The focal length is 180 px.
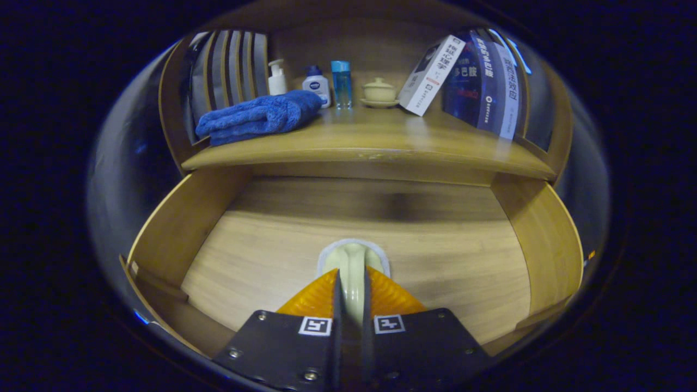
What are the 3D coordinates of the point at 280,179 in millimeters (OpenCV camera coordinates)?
(-146, -53, 331)

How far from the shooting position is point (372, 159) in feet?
0.484

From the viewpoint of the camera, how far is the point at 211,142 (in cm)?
19.9

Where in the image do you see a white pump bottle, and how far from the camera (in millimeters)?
[276, 79], 286 millimeters

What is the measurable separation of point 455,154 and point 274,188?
11.65 inches

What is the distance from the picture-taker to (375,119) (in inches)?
9.37

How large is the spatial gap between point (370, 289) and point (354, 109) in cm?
35.6

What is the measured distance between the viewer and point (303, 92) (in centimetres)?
22.2

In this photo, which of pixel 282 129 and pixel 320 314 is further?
pixel 282 129

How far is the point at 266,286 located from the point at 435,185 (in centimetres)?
31.2

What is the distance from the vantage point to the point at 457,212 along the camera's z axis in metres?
0.238

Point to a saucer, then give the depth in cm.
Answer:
(380, 104), 30.4 cm

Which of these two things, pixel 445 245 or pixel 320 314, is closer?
pixel 320 314

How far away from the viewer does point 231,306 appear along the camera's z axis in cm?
13.7

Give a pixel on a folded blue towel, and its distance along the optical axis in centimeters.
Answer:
(256, 116), 16.9 centimeters

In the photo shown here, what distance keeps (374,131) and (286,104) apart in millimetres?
113

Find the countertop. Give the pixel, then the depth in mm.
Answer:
(380,145), 152 mm

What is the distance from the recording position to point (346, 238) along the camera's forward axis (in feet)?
0.718

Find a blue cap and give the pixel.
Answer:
(313,71)

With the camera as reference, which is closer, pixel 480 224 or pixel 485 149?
pixel 485 149

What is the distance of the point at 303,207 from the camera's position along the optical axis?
0.266 metres

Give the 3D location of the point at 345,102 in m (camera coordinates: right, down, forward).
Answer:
(-0.018, -0.254, 0.332)

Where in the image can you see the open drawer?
(179, 223)
